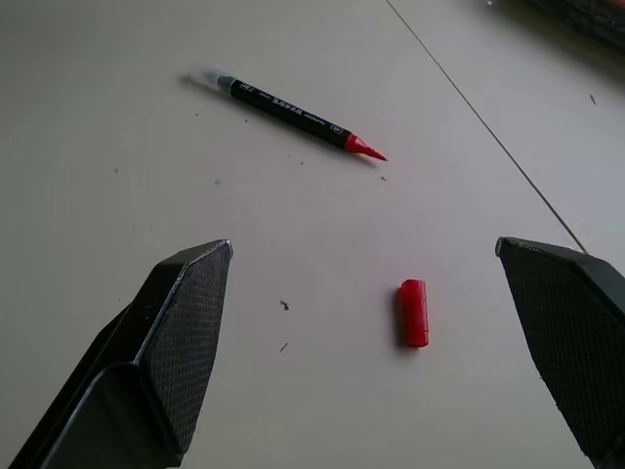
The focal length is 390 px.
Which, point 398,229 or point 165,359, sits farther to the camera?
point 398,229

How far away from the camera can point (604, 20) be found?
32.5 centimetres

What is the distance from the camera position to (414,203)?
22.2cm

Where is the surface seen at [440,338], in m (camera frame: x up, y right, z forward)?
(-0.049, 0.063, 0.181)

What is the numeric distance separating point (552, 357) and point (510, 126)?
9.17 inches

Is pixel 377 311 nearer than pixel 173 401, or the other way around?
pixel 173 401

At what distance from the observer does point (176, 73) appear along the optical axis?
24.8 cm

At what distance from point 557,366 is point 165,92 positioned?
24.2 centimetres

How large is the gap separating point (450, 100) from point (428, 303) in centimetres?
16.0

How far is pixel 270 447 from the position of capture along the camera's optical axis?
0.482 ft

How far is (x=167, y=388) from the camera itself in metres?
0.063

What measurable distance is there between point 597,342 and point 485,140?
0.221 m

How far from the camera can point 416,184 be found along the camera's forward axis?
23.0cm

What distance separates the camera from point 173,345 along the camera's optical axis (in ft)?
0.216

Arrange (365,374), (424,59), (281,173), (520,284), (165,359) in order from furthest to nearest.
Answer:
(424,59) → (281,173) → (365,374) → (520,284) → (165,359)

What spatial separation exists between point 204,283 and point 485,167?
217mm

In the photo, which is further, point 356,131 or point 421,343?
point 356,131

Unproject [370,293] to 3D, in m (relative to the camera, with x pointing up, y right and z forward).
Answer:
(-0.029, 0.031, 0.189)

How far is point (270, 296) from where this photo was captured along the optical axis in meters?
0.181

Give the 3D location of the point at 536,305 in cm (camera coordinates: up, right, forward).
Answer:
(-1.6, 5.1, 8.4)

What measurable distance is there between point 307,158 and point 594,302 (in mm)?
182

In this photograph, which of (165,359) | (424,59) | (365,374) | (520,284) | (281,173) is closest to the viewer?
(165,359)

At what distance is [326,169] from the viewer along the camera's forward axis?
0.228 meters
